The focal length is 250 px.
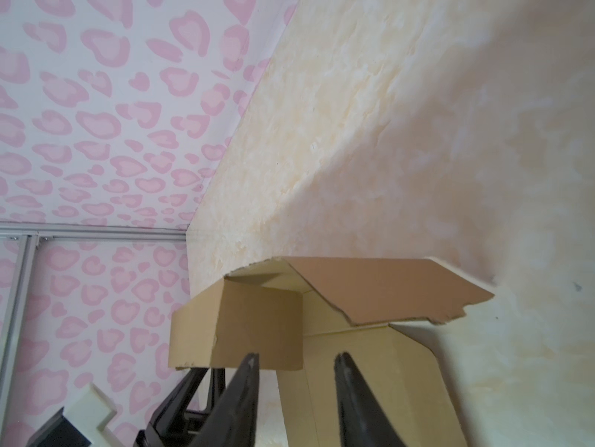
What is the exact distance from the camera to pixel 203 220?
2.326 ft

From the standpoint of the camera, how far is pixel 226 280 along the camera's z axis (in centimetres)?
15.9

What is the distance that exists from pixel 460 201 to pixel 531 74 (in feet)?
0.278

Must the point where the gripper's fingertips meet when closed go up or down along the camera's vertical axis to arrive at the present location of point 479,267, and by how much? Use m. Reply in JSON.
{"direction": "up", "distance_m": 0.021}

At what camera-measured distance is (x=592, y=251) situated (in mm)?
140

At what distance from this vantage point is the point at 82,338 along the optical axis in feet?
2.153

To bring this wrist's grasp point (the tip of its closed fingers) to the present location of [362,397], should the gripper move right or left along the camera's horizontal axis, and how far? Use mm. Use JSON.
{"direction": "right", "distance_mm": 20}

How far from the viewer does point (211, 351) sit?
0.148m

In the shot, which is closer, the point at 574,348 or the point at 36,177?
the point at 574,348

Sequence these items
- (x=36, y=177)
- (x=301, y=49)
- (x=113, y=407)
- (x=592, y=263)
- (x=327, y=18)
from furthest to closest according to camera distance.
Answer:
(x=36, y=177) → (x=301, y=49) → (x=327, y=18) → (x=113, y=407) → (x=592, y=263)

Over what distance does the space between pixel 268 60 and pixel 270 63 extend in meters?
0.022

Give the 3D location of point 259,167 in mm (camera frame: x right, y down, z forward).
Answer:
(-69, -96, 455)

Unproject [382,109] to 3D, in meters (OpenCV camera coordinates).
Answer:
(0.086, -0.108, 0.254)

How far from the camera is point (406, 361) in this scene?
0.197m

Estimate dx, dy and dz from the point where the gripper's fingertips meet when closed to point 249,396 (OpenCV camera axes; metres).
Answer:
(-0.013, -0.001, -0.018)

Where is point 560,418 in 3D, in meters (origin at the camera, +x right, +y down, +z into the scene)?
(0.153, 0.106, 0.146)

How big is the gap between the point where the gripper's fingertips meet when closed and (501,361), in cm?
16.1

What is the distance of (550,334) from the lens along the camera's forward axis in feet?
0.495

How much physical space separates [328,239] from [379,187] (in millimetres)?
86

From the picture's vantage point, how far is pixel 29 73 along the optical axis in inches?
15.89

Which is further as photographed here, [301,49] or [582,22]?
[301,49]

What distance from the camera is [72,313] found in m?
0.668

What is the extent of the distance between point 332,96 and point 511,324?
0.273 metres

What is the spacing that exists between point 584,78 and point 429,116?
8.7cm

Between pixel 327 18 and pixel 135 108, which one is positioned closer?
pixel 327 18

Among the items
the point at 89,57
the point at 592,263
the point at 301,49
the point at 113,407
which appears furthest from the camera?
the point at 89,57

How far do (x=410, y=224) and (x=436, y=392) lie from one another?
0.122 metres
